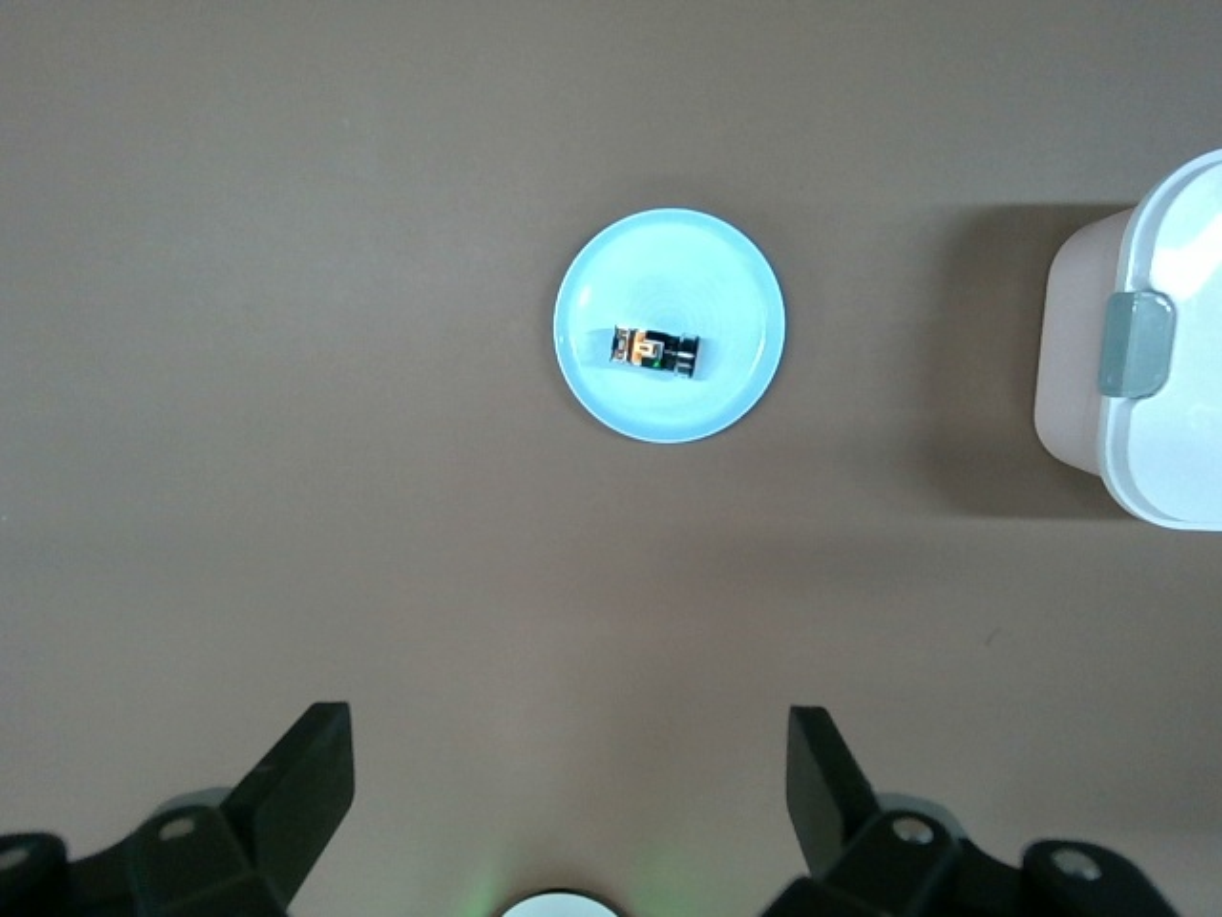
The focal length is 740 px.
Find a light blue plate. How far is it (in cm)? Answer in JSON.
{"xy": [676, 272], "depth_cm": 60.0}
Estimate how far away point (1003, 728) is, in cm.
66.9
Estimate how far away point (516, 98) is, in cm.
58.7
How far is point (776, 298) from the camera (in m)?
0.595
